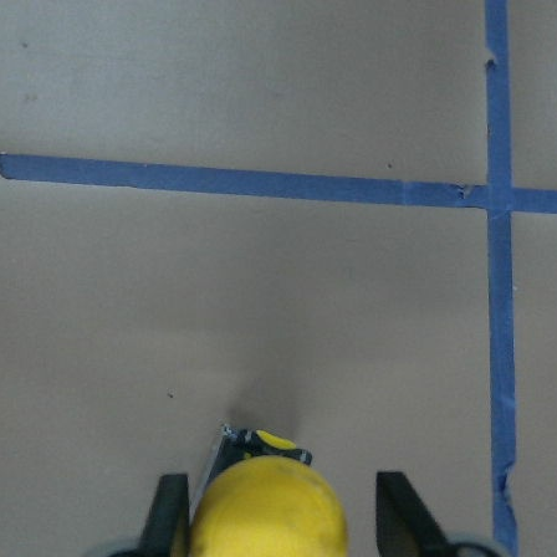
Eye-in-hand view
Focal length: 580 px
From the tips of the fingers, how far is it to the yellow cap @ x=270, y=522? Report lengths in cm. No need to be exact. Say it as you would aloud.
Two centimetres
